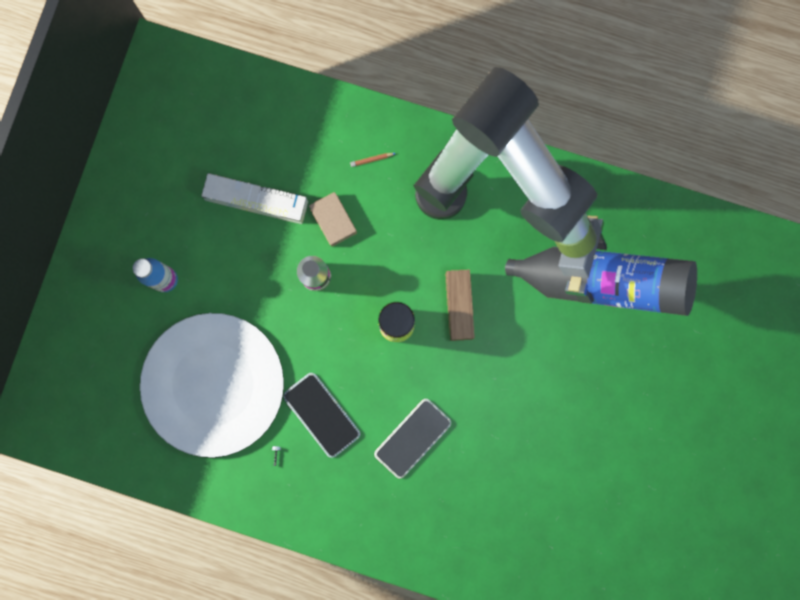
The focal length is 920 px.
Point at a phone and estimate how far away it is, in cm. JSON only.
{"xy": [321, 415], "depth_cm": 172.9}
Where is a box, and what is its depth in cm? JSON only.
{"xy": [333, 219], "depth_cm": 175.1}
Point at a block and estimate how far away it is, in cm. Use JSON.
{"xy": [460, 305], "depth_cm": 171.0}
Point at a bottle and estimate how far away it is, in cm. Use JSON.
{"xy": [616, 280], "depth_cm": 146.2}
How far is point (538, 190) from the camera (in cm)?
124.7
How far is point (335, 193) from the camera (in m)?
1.76
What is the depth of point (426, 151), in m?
1.79
